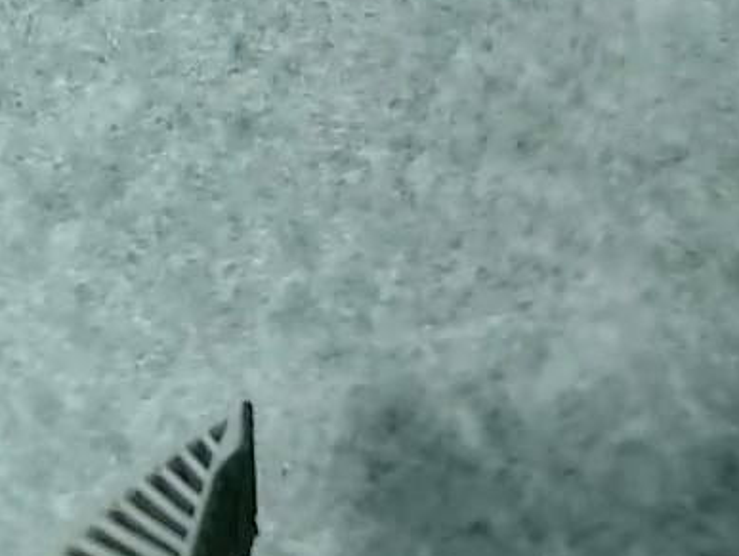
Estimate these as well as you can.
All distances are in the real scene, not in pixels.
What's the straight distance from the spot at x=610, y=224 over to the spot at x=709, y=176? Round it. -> 2 centimeters
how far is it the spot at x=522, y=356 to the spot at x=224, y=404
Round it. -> 5 centimeters
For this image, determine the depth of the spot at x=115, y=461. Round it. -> 16 centimeters
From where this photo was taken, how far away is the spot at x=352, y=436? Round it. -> 15 centimeters
